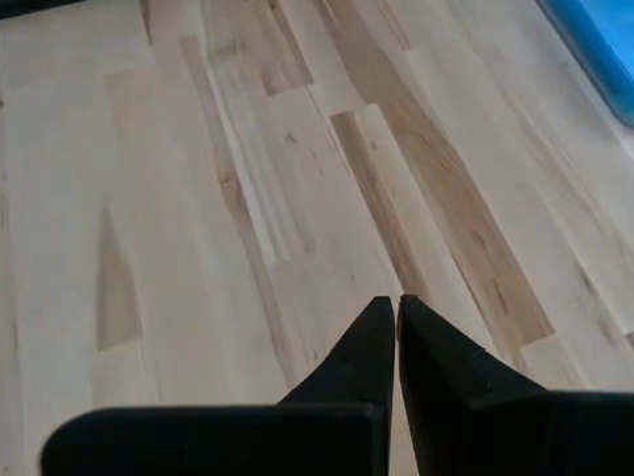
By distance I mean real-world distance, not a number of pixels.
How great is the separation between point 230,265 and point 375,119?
6.76 inches

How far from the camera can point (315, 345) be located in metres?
0.293

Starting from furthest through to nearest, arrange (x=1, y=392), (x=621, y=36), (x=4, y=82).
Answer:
(x=4, y=82) → (x=621, y=36) → (x=1, y=392)

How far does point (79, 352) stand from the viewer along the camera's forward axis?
0.305m

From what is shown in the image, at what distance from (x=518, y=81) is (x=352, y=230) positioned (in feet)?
0.694

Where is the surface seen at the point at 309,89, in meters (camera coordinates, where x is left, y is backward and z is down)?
(0.006, -0.381, -0.132)

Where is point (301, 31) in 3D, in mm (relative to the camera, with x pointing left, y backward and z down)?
(14, -409, -198)

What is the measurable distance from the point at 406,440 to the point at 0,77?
1.511 feet

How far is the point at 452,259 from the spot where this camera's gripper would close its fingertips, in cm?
21.7

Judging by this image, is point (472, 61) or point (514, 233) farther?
point (472, 61)

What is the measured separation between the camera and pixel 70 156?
36.9 centimetres

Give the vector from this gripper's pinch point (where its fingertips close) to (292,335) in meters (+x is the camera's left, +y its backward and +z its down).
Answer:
(0.036, -0.189, 0.048)

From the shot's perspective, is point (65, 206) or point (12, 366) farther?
point (65, 206)

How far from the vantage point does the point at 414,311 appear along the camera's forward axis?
9.1 cm

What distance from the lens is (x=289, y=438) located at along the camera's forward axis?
35 mm

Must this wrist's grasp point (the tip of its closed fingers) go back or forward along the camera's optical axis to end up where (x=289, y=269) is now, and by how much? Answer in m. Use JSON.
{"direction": "forward", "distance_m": 0.208}

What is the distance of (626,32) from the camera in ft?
1.151

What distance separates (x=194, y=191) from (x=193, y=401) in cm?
15.7

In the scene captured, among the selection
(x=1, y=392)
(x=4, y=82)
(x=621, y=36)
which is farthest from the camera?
(x=4, y=82)

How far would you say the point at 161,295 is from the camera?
31.6 centimetres

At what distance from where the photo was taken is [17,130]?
384 mm

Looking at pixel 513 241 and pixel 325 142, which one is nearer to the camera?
pixel 513 241

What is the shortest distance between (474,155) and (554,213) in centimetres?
7.8

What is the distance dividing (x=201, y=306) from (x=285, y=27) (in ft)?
0.904

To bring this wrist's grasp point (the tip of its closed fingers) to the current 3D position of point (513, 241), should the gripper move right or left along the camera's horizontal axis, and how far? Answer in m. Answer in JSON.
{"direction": "right", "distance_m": 0.128}

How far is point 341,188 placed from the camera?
339 millimetres

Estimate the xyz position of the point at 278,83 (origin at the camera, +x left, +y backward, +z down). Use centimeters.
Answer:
(3.4, -38.5, -13.8)
